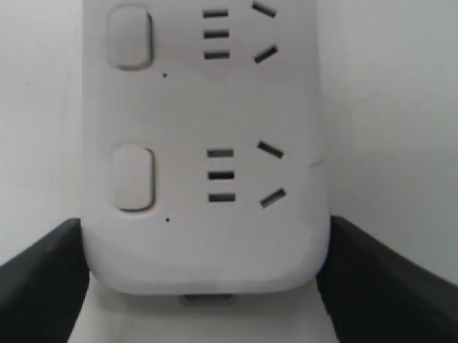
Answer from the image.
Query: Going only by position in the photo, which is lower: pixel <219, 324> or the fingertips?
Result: Pixel <219, 324>.
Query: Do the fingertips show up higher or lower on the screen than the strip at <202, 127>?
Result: Lower.
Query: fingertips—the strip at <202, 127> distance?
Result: 4.2 cm.
